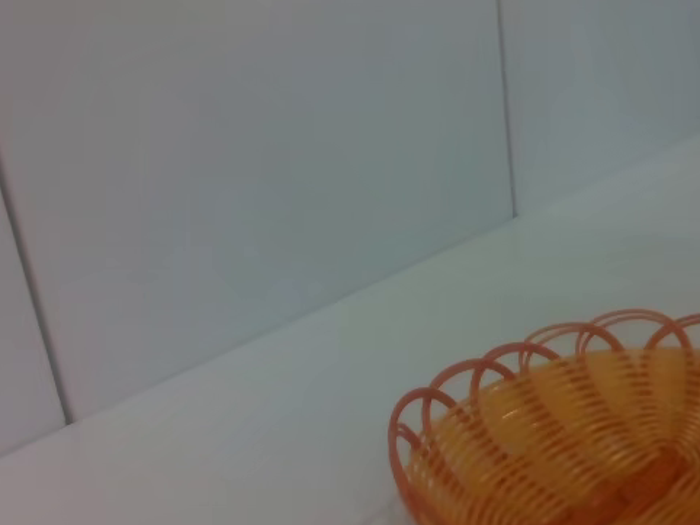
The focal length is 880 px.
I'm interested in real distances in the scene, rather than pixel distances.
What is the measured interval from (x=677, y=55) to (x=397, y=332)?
0.49m

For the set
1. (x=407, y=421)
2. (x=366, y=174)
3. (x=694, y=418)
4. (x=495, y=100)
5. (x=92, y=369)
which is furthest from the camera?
(x=495, y=100)

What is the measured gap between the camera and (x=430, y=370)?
46.9 cm

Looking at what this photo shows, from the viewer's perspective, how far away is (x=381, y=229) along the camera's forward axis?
1.978 ft

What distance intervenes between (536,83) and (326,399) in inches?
14.14

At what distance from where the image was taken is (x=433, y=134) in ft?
2.04

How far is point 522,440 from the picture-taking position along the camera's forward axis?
1.121 feet

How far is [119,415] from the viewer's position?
47.3 cm

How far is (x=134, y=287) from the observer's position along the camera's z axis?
0.48 m

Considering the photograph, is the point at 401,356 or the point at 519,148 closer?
the point at 401,356

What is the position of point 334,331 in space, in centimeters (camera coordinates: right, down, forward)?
(-0.9, 4.2, 54.0)

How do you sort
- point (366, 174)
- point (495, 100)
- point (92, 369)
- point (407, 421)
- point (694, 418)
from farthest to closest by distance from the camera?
point (495, 100), point (366, 174), point (92, 369), point (407, 421), point (694, 418)

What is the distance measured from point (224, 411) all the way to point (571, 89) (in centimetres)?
42.8

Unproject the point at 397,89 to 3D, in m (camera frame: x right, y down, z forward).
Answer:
(0.031, -0.116, 0.592)

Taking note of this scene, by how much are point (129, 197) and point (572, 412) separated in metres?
0.26

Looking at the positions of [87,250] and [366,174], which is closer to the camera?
[87,250]

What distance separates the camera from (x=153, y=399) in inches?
19.16

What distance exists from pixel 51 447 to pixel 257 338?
141mm

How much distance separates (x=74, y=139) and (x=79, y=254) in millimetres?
58

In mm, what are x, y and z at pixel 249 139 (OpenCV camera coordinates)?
(-58, -71, 516)

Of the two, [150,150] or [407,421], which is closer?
[407,421]

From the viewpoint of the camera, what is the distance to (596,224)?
0.67 m

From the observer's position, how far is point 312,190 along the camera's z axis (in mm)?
555
